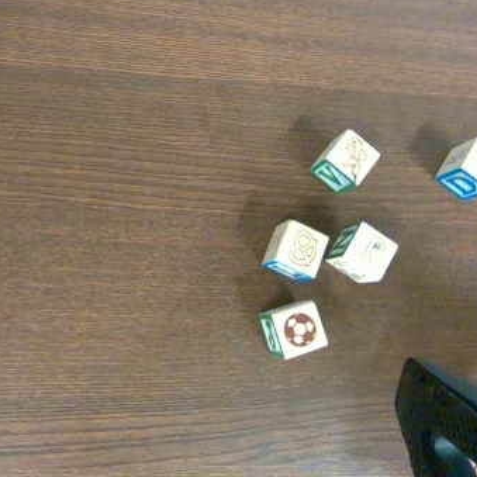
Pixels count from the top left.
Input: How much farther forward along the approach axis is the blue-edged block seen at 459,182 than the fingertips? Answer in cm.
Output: 25.2 centimeters in the pointing direction.
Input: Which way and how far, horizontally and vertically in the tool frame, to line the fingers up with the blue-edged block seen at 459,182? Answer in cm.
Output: It's 21.3 centimeters to the right and 5.0 centimeters down in the gripper's frame.
